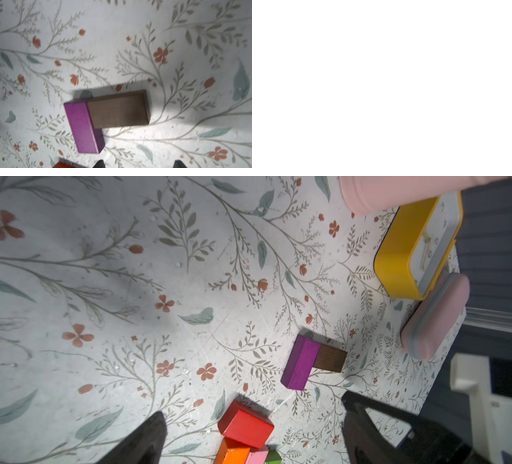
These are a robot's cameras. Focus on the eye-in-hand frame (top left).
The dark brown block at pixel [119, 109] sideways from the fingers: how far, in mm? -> It's 22mm to the left.
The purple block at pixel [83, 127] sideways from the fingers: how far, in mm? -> It's 63mm to the left.
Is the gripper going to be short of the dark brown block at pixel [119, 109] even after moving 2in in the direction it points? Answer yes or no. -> no
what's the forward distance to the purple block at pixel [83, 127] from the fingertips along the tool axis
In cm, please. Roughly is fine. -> Close to 4cm.
